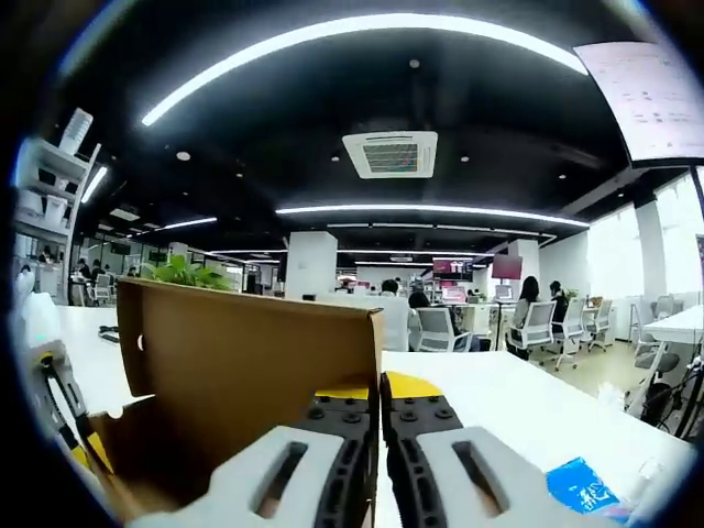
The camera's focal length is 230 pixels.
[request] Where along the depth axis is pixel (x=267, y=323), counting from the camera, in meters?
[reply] 0.12 m
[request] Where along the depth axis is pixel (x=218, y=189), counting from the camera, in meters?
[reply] 3.16 m
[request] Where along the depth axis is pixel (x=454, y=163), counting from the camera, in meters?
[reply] 2.60 m
